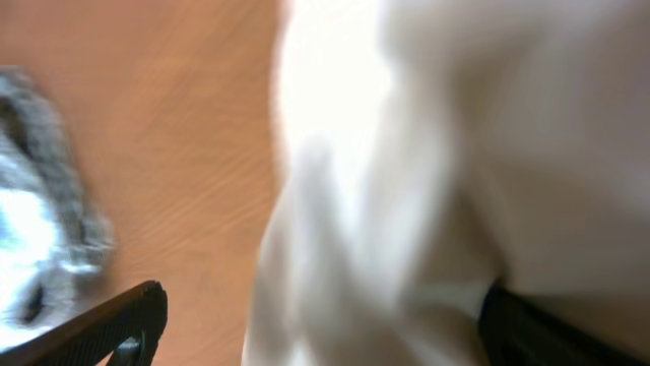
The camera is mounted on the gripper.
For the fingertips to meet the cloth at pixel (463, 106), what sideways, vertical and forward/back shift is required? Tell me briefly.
Move the gripper 47 millimeters to the right, 47 millimeters up and 41 millimeters forward.

